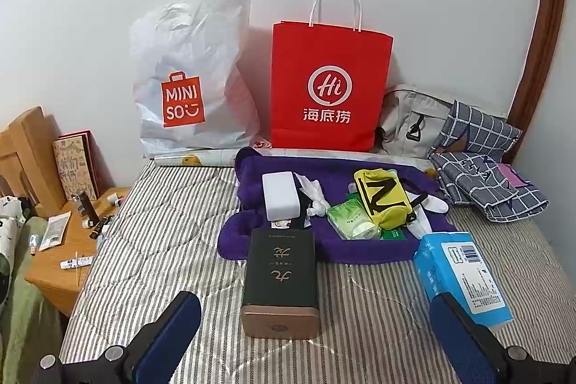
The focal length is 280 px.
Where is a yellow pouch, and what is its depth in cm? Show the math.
Position in the image: (382, 198)
Opposite edges: (370, 169), (398, 227)
Size in the image = √((398 - 370)² + (227 - 169)²) = 64 px
Actual size ≈ 10.5 cm
Depth = focal length · actual size / size in the image = 280 · 10.5 / 64 = 45.9 cm
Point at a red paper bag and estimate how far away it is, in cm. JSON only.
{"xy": [328, 83], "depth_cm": 48.9}
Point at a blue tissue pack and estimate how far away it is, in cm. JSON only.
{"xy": [461, 276], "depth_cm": 31.3}
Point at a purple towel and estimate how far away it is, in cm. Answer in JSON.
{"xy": [342, 249], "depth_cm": 37.1}
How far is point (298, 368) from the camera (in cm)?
27.3
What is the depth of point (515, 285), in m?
0.380
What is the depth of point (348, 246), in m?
0.370
